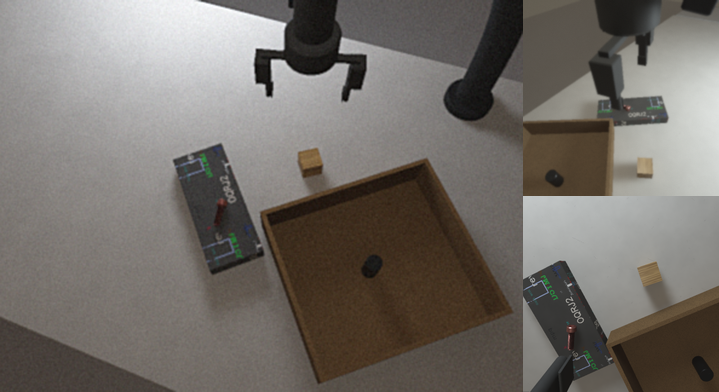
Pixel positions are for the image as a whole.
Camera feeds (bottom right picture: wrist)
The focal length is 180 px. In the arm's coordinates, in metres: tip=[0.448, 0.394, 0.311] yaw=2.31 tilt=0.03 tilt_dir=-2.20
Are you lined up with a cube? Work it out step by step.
Cube: pixel (650, 274)
Spot straight below the gripper: (640, 293)
Error right in the picture ≈ 0.015 m
Error up in the picture ≈ 0.040 m
Picture right, in the arm's axes = (cos(yaw), sin(yaw)) = (cos(2.31), sin(2.31)) = (-0.674, 0.739)
Picture up, in the arm's axes = (-sin(yaw), cos(yaw)) = (-0.739, -0.674)
Move = error right × picture right + error up × picture up = 0.015 × (-0.674, 0.739) + 0.040 × (-0.739, -0.674) = (-0.040, -0.016) m
New position = tip + move = (0.448, 0.394) + (-0.040, -0.016) = (0.408, 0.378) m
Length of the move = √((-0.040)² + (-0.016)²) = 0.043 m
Lined up (within 0.02 m)? 0.043 ≥ 0.02, so no
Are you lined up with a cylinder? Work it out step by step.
Cylinder: pixel (702, 369)
Spot straight below the gripper: (640, 293)
Error right in the picture ≈ 0.119 m
Error up in the picture ≈ -0.138 m
Picture right, in the arm's axes = (cos(yaw), sin(yaw)) = (cos(2.31), sin(2.31)) = (-0.674, 0.739)
Picture up, in the arm's axes = (-sin(yaw), cos(yaw)) = (-0.739, -0.674)
Move = error right × picture right + error up × picture up = 0.119 × (-0.674, 0.739) + (-0.138) × (-0.739, -0.674) = (0.022, 0.181) m
New position = tip + move = (0.448, 0.394) + (0.022, 0.181) = (0.470, 0.575) m
Length of the move = √(0.022² + 0.181²) = 0.182 m
Lined up (within 0.02 m)? 0.182 ≥ 0.02, so no
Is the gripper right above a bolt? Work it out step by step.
Bolt: pixel (571, 336)
Spot straight below the gripper: (640, 293)
Error right in the picture ≈ -0.131 m
Error up in the picture ≈ -0.077 m
Picture right, in the arm's axes = (cos(yaw), sin(yaw)) = (cos(2.31), sin(2.31)) = (-0.674, 0.739)
Picture up, in the arm's axes = (-sin(yaw), cos(yaw)) = (-0.739, -0.674)
Move = error right × picture right + error up × picture up = -0.131 × (-0.674, 0.739) + (-0.077) × (-0.739, -0.674) = (0.145, -0.045) m
New position = tip + move = (0.448, 0.394) + (0.145, -0.045) = (0.593, 0.349) m
Length of the move = √(0.145² + (-0.045)²) = 0.152 m
Lined up (within 0.02 m)? 0.152 ≥ 0.02, so no
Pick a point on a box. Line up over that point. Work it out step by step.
Box: pixel (563, 310)
Spot straight below the gripper: (640, 293)
Error right in the picture ≈ -0.149 m
Error up in the picture ≈ -0.031 m
Picture right, in the arm's axes = (cos(yaw), sin(yaw)) = (cos(2.31), sin(2.31)) = (-0.674, 0.739)
Picture up, in the arm's axes = (-sin(yaw), cos(yaw)) = (-0.739, -0.674)
Move = error right × picture right + error up × picture up = -0.149 × (-0.674, 0.739) + (-0.031) × (-0.739, -0.674) = (0.123, -0.089) m
New position = tip + move = (0.448, 0.394) + (0.123, -0.089) = (0.571, 0.305) m
Length of the move = √(0.123² + (-0.089)²) = 0.152 m
Lined up to begin with (within 0.02 m)? 0.152 ≥ 0.02, so no
